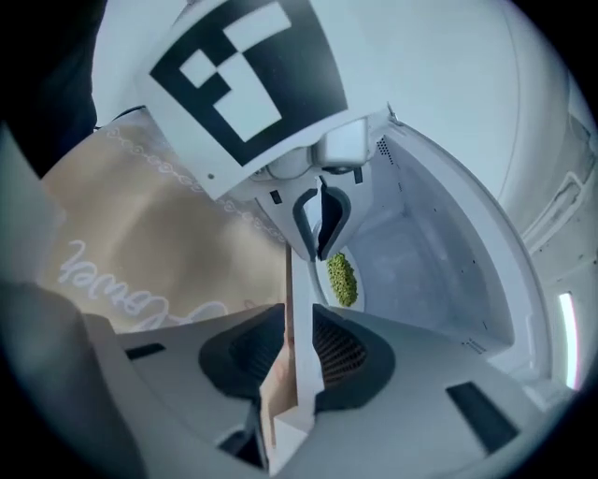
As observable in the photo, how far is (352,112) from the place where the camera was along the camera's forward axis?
57 millimetres

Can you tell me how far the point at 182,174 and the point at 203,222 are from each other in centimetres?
7.5

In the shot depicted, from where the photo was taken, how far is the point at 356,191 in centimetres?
11.7

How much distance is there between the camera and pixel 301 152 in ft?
0.293

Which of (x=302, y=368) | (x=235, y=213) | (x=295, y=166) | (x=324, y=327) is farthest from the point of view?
(x=235, y=213)

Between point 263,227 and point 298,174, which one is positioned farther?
point 263,227

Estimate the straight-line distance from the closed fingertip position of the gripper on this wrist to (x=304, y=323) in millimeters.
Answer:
73

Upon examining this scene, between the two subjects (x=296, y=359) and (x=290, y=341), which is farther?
(x=290, y=341)

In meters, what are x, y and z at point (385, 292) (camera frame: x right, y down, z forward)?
(0.212, 0.135, 0.301)

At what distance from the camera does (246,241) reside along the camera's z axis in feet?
0.604

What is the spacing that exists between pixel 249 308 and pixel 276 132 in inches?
6.50

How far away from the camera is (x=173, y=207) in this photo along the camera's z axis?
0.125 metres

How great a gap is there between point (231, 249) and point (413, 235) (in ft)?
1.337

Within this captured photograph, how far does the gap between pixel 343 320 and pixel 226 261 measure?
13.9 cm

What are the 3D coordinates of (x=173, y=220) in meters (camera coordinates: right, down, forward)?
(-0.133, -0.018, 0.121)

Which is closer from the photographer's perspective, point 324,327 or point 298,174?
point 324,327

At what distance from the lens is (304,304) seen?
16.8cm

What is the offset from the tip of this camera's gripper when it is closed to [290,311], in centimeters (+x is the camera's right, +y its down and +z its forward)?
(-0.5, 5.2, 8.0)

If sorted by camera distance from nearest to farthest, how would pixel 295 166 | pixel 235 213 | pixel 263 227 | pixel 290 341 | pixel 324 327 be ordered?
pixel 324 327 → pixel 295 166 → pixel 290 341 → pixel 235 213 → pixel 263 227

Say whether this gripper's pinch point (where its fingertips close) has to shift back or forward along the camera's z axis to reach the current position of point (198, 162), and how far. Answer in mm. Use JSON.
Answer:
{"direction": "back", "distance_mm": 45}

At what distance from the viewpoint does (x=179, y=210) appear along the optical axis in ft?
0.425

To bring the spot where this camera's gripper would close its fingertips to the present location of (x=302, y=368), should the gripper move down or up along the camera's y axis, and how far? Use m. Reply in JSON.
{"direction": "down", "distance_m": 0.100}

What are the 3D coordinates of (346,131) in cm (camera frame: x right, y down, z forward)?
(2.7, -6.1, 6.8)

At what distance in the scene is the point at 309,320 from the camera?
15.2 cm

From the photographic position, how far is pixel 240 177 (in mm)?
74

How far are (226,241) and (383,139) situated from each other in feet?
0.921

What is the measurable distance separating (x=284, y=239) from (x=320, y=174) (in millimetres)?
152
